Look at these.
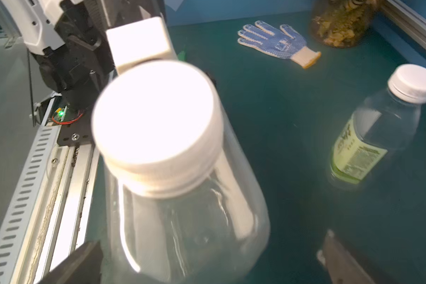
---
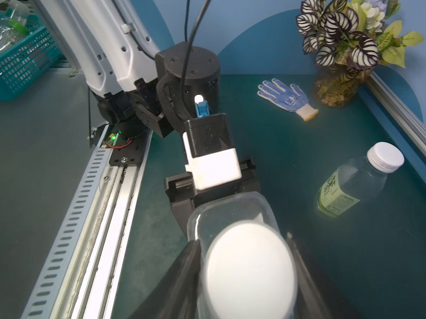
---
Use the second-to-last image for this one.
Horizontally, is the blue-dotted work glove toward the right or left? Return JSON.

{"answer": "right"}

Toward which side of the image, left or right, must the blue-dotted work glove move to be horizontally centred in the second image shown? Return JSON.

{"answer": "left"}

